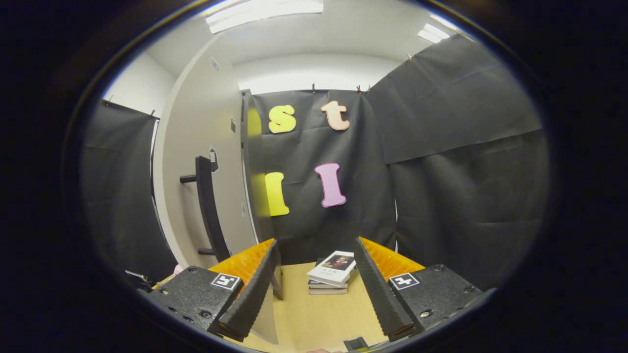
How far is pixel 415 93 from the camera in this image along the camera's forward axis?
61.1 cm

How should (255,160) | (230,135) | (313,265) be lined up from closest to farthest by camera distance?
(230,135) → (255,160) → (313,265)

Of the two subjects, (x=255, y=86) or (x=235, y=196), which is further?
(x=255, y=86)

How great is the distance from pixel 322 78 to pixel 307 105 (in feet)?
1.212

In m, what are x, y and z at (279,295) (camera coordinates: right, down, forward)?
(-0.168, 0.615, 0.533)

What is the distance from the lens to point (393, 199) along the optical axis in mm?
933

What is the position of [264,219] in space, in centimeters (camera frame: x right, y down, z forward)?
(-20.5, 18.2, 59.2)

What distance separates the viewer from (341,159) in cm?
95.9

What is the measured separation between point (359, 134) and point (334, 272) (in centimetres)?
92.7

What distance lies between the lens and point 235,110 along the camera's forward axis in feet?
1.365

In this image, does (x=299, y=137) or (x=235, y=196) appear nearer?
(x=235, y=196)

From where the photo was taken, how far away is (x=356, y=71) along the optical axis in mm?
1011

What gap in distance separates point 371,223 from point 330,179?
1.358ft

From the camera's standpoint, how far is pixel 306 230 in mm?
924

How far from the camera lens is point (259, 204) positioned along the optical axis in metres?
0.559

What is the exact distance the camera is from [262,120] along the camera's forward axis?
991mm

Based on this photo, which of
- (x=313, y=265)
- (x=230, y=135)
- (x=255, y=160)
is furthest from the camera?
(x=313, y=265)

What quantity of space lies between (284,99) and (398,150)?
89.7cm

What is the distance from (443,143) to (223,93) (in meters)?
0.892

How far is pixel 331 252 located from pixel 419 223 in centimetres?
59.0

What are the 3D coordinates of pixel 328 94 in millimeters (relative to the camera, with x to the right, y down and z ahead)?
(106, -742, 1027)

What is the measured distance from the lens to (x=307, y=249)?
36.27 inches

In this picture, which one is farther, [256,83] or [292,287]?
[256,83]
